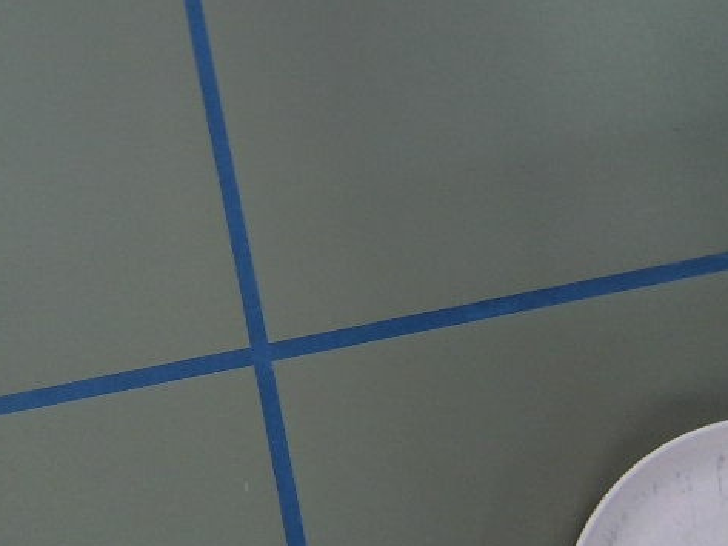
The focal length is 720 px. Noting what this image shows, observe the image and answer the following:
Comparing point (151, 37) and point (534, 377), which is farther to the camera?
point (151, 37)

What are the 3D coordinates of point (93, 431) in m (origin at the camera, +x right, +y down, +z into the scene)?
(-0.146, 0.086, 0.379)

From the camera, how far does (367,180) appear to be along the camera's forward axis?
415 millimetres

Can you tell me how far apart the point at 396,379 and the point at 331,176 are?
122mm

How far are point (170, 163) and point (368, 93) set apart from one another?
124 millimetres

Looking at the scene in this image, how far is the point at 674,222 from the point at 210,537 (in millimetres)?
310

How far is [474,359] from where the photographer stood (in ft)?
1.30

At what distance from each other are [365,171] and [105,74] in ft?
0.55

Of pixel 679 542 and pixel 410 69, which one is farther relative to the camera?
pixel 410 69

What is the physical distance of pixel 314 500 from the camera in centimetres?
37.7

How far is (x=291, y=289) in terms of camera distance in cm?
40.0

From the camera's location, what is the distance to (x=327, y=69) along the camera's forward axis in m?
0.43

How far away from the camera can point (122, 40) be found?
1.402ft

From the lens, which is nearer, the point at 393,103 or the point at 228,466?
the point at 228,466

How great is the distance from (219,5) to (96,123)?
0.341ft

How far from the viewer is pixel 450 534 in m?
0.38

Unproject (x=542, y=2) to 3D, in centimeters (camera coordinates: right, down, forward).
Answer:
(10.8, -16.4, 44.2)

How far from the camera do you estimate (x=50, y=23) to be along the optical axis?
428 millimetres

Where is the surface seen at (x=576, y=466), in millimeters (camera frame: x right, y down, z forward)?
(113, 104, 386)

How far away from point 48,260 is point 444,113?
0.798 ft

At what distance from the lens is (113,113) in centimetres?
41.8
